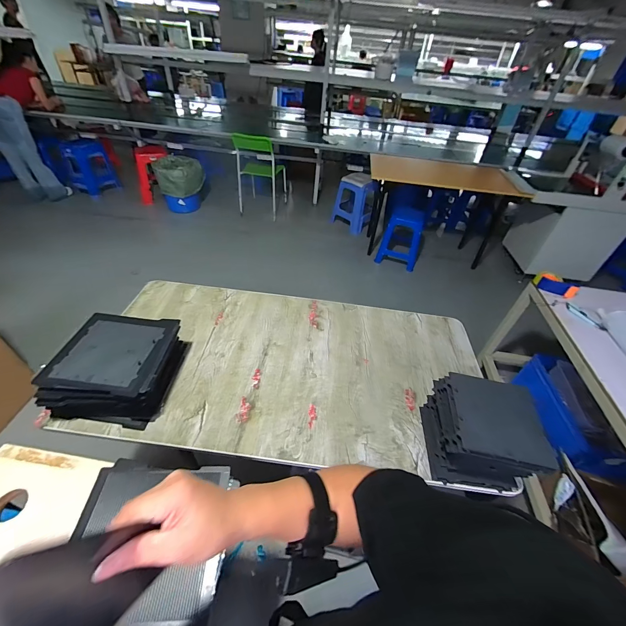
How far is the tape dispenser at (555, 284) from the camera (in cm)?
146.3
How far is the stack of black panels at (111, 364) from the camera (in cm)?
77.5
